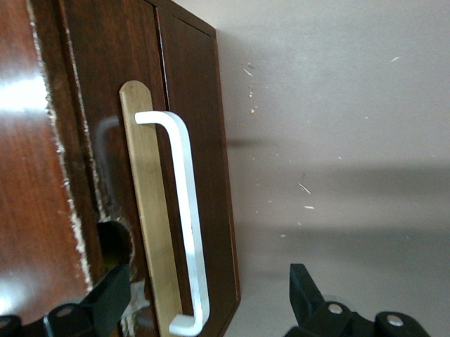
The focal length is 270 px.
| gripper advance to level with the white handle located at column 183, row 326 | 3.0 centimetres |
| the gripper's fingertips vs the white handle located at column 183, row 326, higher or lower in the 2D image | higher |
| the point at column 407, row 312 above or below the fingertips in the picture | below |
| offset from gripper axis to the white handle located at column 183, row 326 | 2.2 centimetres to the left; 5.5 centimetres down |
